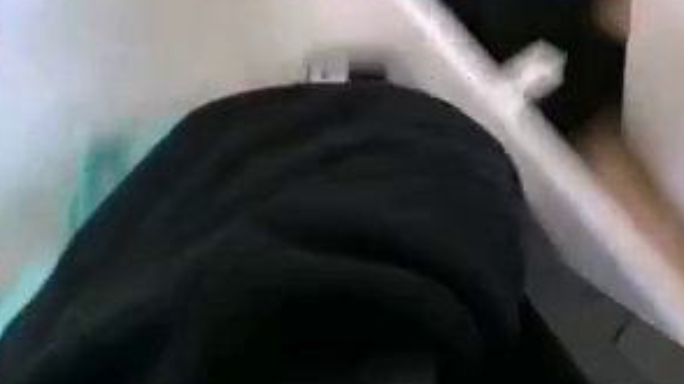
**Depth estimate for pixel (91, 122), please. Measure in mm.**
321mm

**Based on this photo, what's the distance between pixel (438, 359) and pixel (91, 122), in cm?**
27.5cm

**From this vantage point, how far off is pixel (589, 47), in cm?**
40.7cm

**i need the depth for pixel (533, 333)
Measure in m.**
0.079m

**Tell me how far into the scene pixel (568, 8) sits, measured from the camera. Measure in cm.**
43.4cm

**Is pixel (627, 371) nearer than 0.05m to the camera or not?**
No

